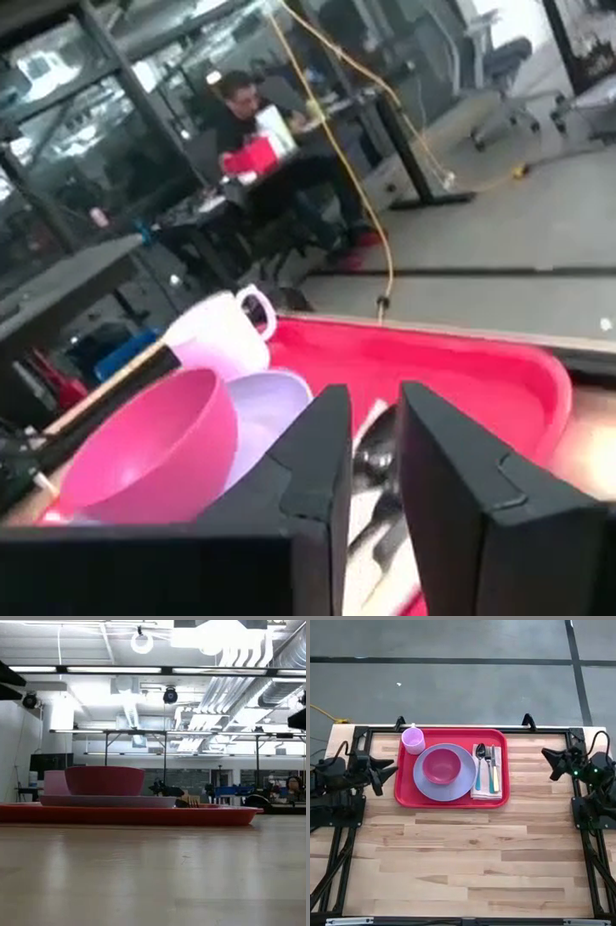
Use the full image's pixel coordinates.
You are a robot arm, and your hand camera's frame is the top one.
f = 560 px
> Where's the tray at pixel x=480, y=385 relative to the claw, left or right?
right
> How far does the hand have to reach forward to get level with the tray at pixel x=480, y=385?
266 millimetres
